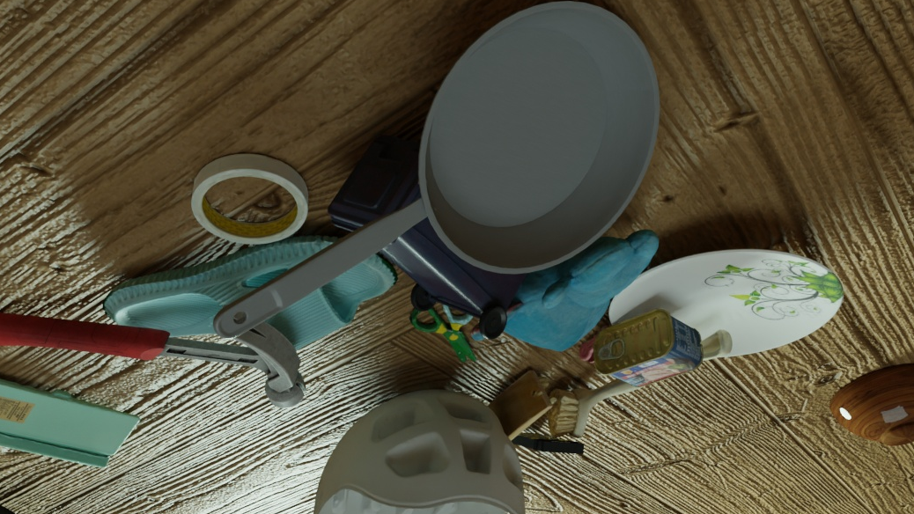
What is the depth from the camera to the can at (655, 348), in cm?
85.0
